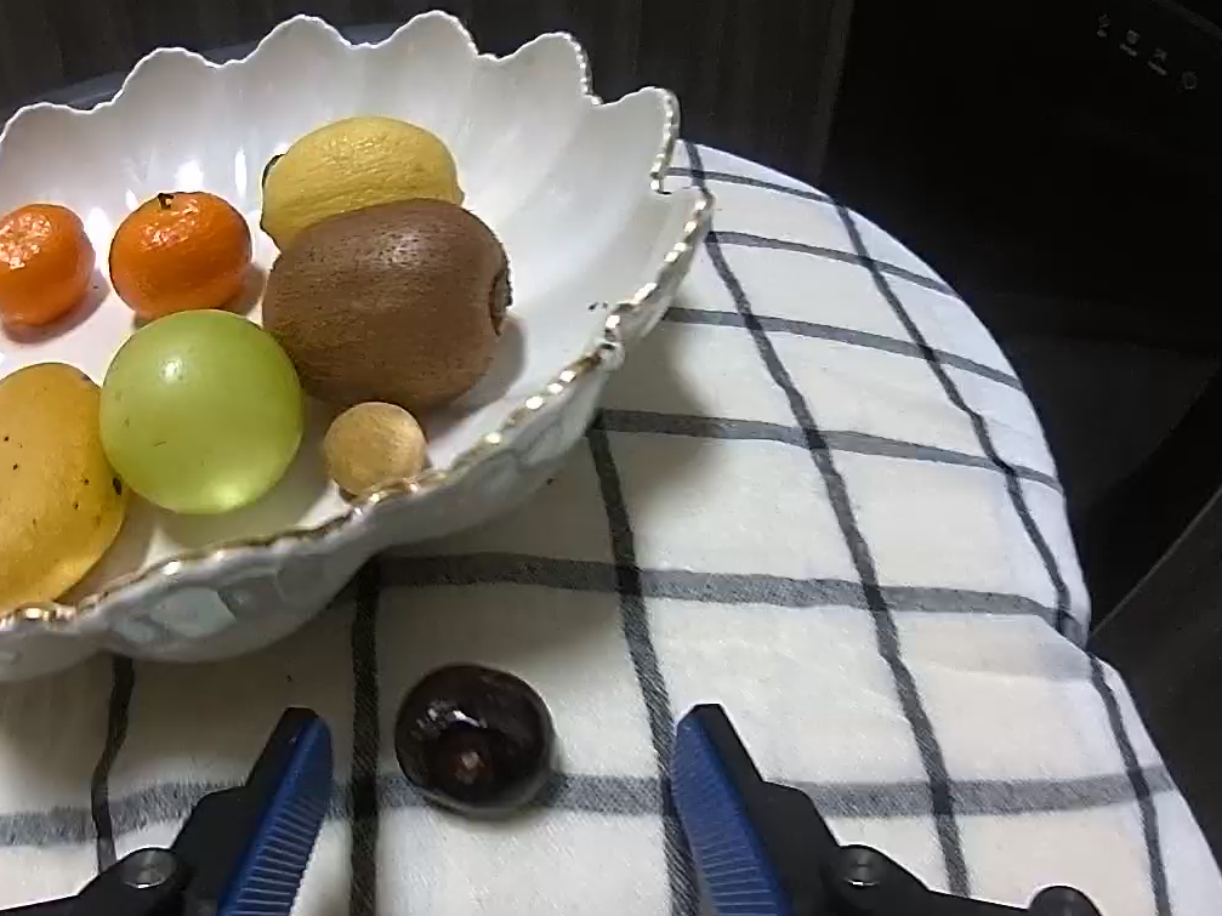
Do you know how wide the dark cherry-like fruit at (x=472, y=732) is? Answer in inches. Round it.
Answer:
1
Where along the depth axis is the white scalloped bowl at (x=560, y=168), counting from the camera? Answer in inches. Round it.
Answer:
9
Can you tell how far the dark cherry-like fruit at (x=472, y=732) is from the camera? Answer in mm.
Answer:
128
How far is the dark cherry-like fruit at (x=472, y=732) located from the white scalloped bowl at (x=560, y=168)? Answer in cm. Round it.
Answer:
17
